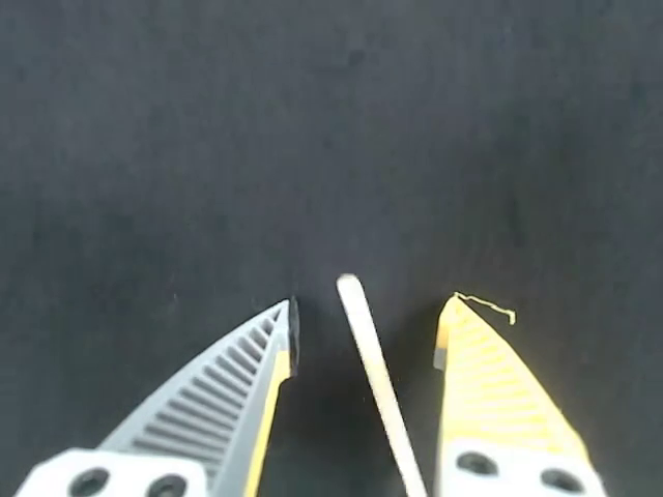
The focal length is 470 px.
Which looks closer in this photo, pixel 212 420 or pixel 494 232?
pixel 212 420

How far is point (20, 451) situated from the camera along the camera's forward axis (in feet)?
0.450

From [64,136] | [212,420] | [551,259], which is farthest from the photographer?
[551,259]

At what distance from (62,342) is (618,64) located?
6.31 inches

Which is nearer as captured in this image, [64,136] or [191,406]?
[191,406]

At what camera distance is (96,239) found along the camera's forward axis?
11.9cm

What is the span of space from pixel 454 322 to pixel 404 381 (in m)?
0.033

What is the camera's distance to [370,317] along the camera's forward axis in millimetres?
133

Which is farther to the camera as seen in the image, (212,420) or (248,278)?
(248,278)

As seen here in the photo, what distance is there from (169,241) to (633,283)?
131mm

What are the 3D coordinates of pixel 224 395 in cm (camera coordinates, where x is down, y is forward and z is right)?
(3.0, 9.4, -1.9)

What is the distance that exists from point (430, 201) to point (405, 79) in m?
0.031

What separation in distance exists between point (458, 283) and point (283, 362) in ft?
0.180

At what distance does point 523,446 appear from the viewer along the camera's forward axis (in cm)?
7.8

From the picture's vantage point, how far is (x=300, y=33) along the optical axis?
10.8 centimetres

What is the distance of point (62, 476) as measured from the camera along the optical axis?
69mm

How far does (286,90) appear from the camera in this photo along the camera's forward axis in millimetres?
112

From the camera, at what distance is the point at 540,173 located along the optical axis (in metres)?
0.124

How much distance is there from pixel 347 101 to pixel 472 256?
5.4 cm

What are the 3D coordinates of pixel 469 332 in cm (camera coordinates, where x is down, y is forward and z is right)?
(2.2, 11.3, 3.6)

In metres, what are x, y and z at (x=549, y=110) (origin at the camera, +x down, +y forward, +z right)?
(-0.033, 0.119, 0.058)

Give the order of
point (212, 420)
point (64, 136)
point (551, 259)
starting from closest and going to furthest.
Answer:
point (212, 420) → point (64, 136) → point (551, 259)

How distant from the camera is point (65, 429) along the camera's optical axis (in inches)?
5.36
